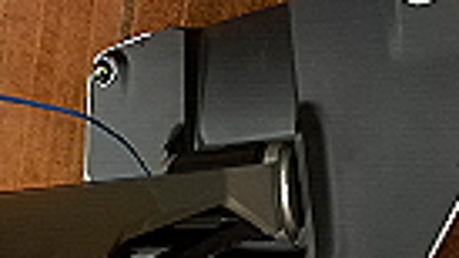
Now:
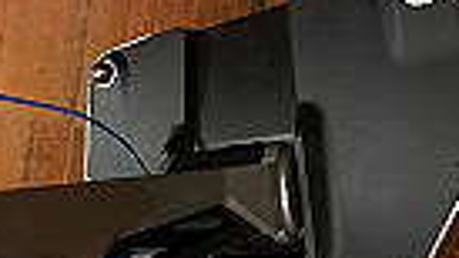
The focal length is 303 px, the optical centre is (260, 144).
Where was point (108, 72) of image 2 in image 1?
[108, 69]
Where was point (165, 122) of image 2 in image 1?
[165, 121]
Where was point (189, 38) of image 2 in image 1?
[189, 35]
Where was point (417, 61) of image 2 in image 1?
[418, 61]
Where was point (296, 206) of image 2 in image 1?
[296, 205]
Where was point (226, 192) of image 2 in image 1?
[226, 193]
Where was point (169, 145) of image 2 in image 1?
[169, 145]
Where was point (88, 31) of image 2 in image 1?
[88, 28]
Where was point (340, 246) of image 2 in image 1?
[339, 246]
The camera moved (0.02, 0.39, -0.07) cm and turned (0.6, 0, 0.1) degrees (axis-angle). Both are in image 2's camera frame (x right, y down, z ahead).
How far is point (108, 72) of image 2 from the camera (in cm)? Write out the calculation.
Same point in image 1: (108, 69)
Lens distortion: small
Without the rotation = (108, 69) rotated by (-0.6, 0, -0.1) degrees = (108, 73)
Shift in y = 73 - 72 = 1 px, too small to triangulate
Depth ≈ 55.8 cm
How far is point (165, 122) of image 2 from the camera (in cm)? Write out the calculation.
Same point in image 1: (165, 121)
Lens distortion: small
Without the rotation = (165, 121) rotated by (-0.6, 0, -0.1) degrees = (165, 124)
Shift in y = 124 - 122 = 2 px, too small to triangulate
Depth ≈ 50.1 cm
